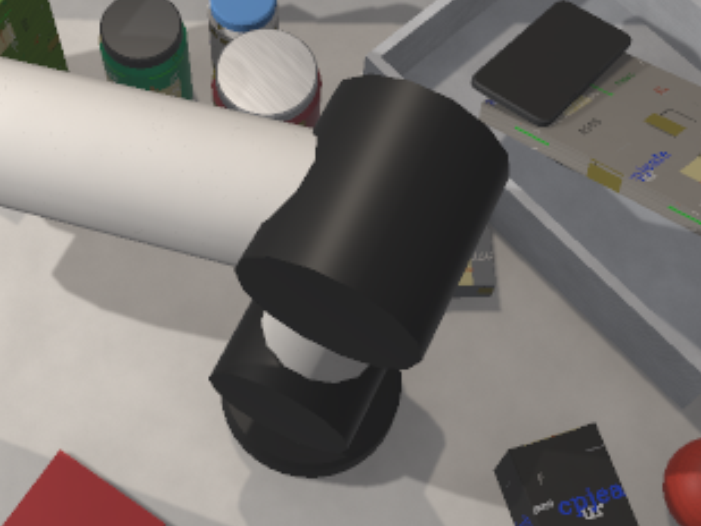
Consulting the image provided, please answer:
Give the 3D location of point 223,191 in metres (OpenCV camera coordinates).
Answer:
(-0.066, -0.037, 0.655)

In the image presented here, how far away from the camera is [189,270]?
3.473ft

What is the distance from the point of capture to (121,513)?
0.973 m

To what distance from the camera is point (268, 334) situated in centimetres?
84.1

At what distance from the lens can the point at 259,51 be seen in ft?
3.251

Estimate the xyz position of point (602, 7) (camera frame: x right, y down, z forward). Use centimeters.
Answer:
(23.4, -23.8, 117.6)

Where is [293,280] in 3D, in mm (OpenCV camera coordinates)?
(-29, 8, 640)

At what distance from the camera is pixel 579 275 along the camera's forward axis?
102.3cm

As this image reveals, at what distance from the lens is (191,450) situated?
3.291ft

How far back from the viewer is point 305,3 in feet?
3.817

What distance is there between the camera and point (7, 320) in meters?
1.033

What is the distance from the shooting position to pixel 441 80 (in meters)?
1.138
